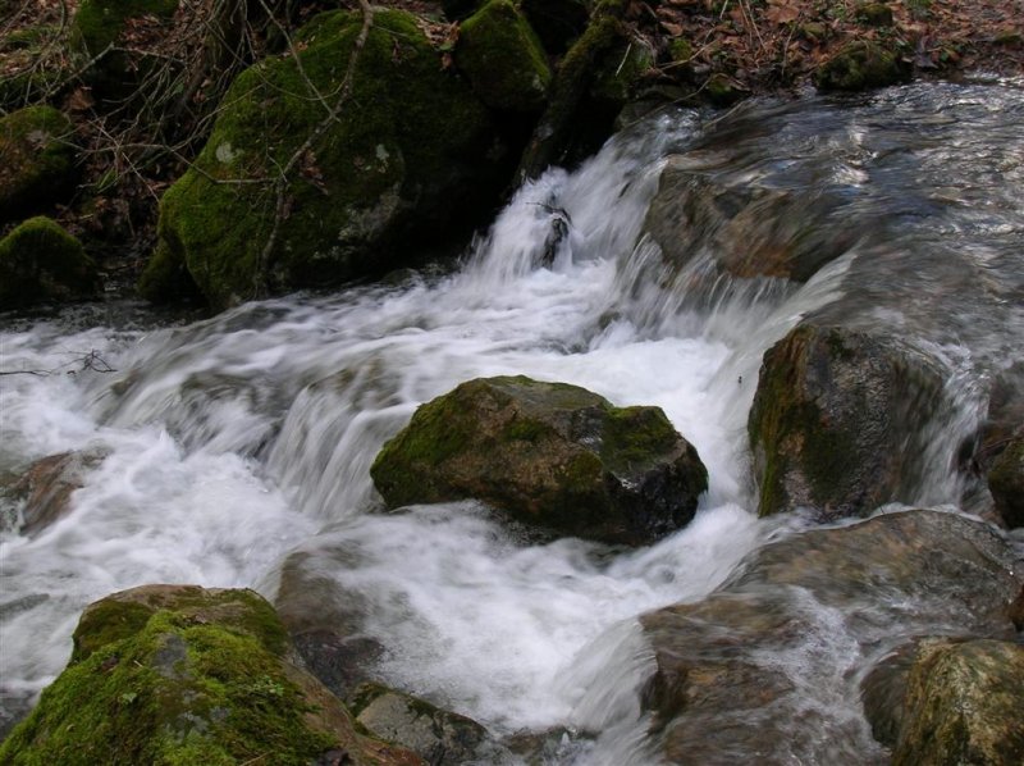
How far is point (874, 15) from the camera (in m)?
9.86
